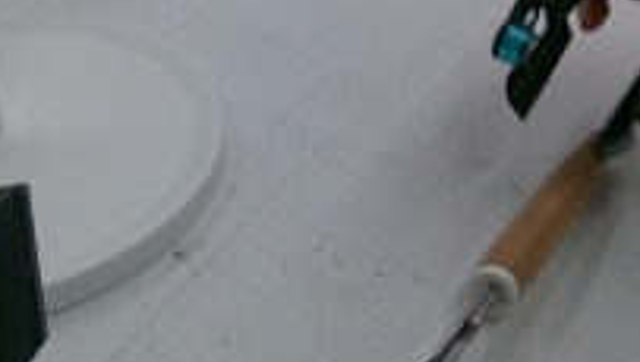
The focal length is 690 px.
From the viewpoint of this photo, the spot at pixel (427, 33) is 421 millimetres away.
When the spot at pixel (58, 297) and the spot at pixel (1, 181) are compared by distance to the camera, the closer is the spot at pixel (58, 297).
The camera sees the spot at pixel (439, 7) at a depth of 450 millimetres.
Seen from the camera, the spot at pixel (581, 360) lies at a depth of 232 millimetres.
